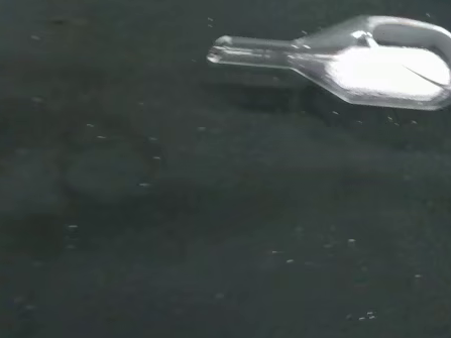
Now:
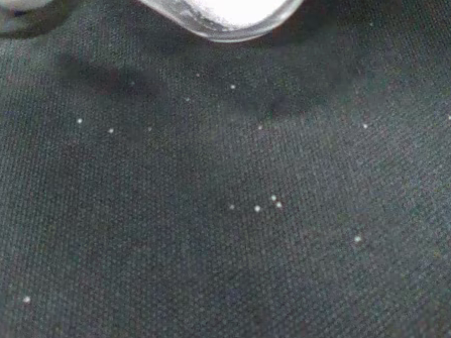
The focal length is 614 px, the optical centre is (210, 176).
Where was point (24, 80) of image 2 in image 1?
[245, 214]
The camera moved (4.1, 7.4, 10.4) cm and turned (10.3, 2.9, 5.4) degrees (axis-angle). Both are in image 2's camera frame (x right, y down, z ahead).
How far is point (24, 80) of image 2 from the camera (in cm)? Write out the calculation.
In image 1: (245, 214)
Lens distortion: small
Without the rotation = (245, 214) rotated by (-10.3, -2.9, -5.4) degrees = (223, 325)
Disparity in y = 325 − 80 = 245 px
Pixels from centre = 325 − 176 = 149 px
Depth = (focal length × move down − pixels from centre × move ahead) / disparity = (614 × 7.4 − 149 × 10.4) / 245 = (4543.6 − 1549.6) / 245 = 2994 / 245 = 12.2 cm
